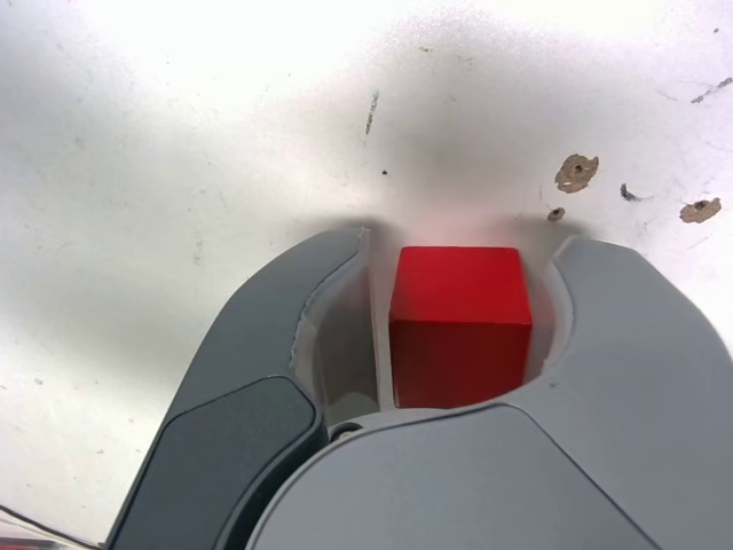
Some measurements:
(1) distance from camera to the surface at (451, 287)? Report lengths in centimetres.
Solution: 13.3
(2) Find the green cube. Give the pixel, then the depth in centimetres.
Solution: green cube not found
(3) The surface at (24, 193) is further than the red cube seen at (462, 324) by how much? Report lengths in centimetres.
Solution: 5.1
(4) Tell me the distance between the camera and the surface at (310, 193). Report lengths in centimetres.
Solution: 15.2
